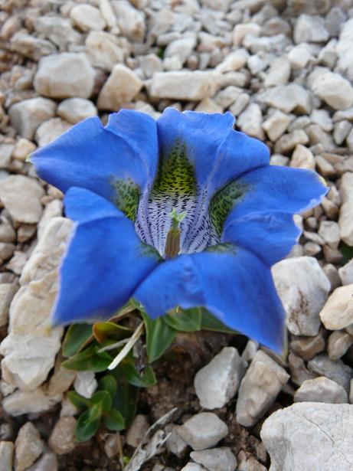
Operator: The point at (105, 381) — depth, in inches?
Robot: 6.9 in
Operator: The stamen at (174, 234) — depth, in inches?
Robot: 6.4 in
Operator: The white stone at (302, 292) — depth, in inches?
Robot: 7.0 in
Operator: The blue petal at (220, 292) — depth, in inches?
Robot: 5.2 in
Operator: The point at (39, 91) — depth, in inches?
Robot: 8.7 in
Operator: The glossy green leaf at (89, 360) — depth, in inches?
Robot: 6.9 in
